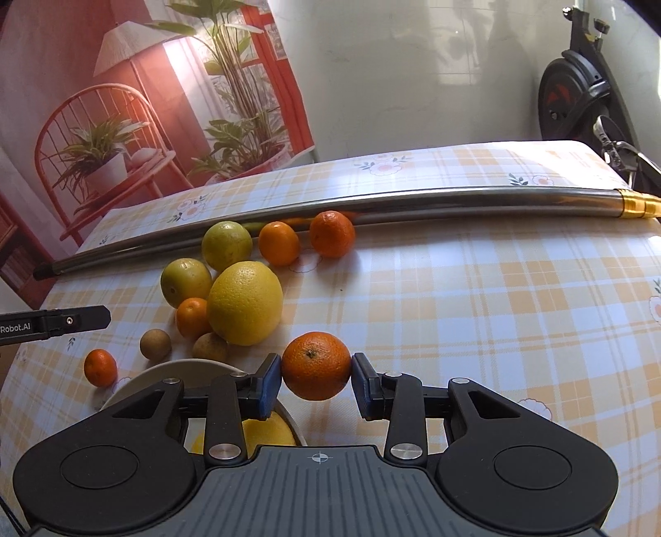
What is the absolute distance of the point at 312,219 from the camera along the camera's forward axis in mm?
283

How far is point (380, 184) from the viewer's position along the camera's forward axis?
32.6cm

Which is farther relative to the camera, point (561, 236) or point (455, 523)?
point (561, 236)

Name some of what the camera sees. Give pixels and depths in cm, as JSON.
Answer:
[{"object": "orange", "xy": [316, 366], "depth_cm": 12.4}, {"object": "pale plate", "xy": [178, 370], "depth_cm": 20.2}, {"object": "big yellow grapefruit", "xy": [246, 302], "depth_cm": 20.0}, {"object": "yellow fruit", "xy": [269, 432], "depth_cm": 14.1}, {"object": "long steel pipe", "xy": [413, 198], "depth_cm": 25.3}]

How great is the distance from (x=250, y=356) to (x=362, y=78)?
49.16 inches

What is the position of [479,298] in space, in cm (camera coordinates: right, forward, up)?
(11.7, 20.1, -0.6)

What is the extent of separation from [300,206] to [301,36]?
44.30 inches

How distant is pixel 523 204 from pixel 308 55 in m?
1.18

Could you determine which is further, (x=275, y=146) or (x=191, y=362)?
(x=275, y=146)

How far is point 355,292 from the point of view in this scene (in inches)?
9.37

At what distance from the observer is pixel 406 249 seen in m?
0.25

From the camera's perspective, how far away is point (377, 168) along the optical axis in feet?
1.16

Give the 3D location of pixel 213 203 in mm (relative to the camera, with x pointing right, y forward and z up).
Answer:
(-145, 408, 122)

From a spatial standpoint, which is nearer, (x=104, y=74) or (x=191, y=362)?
(x=191, y=362)

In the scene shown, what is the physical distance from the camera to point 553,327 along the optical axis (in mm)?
167

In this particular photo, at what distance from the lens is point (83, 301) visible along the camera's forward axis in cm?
35.2

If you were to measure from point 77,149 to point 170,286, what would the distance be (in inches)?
31.57

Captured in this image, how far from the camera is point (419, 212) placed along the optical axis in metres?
0.26
